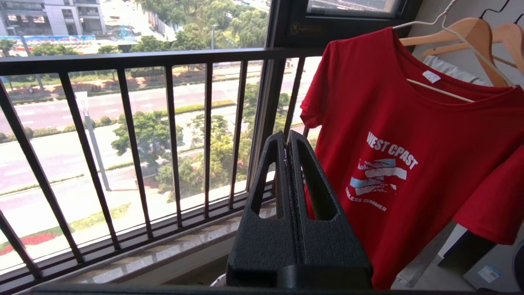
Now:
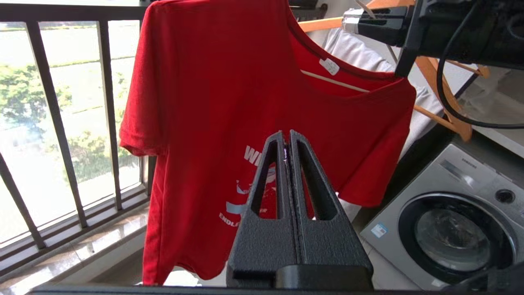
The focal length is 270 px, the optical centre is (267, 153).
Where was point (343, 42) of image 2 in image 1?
[434, 68]
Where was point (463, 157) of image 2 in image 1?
out of view
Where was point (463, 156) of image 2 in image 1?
out of view
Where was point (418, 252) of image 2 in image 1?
out of view
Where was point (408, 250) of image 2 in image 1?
out of view
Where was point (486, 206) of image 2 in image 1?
out of view
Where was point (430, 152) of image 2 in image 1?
out of view
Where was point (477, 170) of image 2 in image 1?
out of view
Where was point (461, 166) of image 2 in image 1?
out of view
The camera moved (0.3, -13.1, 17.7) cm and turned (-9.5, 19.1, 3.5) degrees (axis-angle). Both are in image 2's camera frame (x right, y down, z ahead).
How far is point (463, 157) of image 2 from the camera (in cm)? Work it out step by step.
Match in image 1: out of view, so can't triangulate
Estimated depth ≈ 116.5 cm
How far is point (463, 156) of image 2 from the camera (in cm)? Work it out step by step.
Match in image 1: out of view, so can't triangulate
Estimated depth ≈ 116.4 cm
